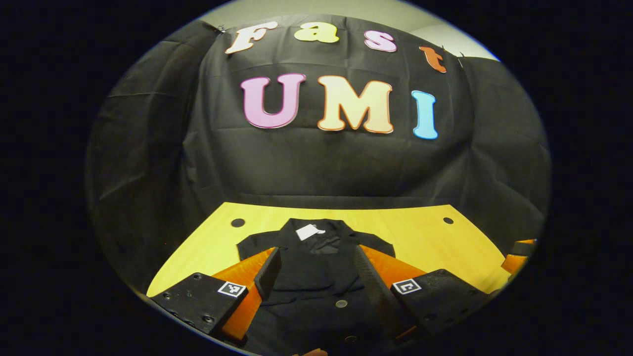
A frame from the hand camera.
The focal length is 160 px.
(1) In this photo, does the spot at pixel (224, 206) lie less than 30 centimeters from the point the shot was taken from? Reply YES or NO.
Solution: NO.
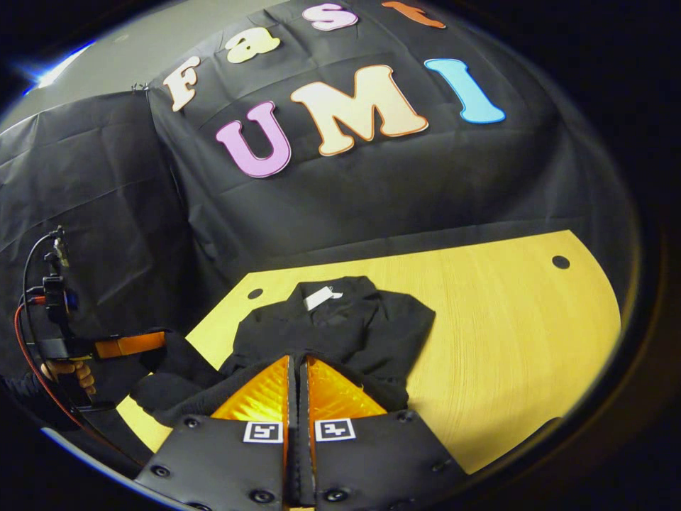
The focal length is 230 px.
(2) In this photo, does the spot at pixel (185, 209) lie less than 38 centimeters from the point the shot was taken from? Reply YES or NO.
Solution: NO.
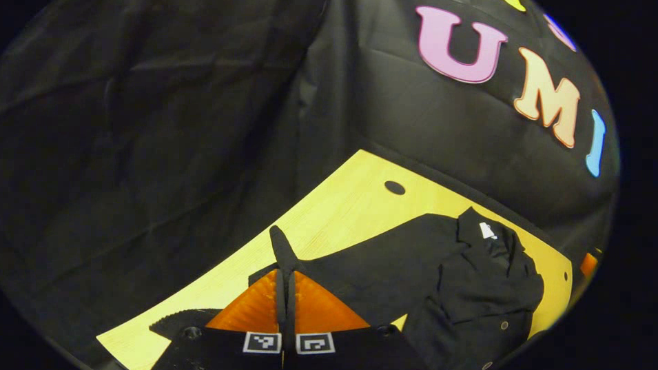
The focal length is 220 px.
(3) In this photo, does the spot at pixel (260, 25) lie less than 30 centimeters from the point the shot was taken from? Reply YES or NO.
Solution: NO.
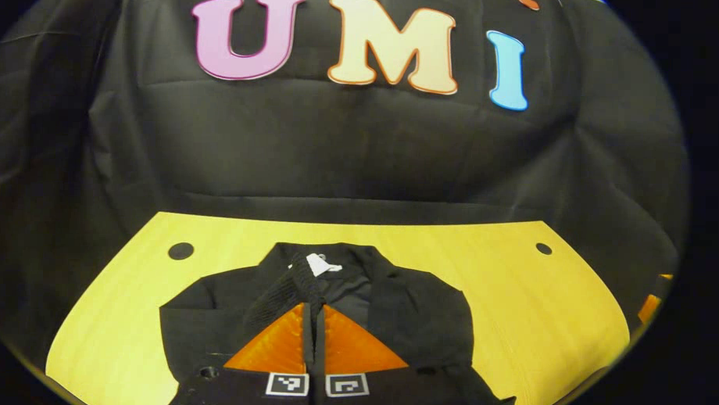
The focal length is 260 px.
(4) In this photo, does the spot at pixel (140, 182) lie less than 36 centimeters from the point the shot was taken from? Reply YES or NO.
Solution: NO.
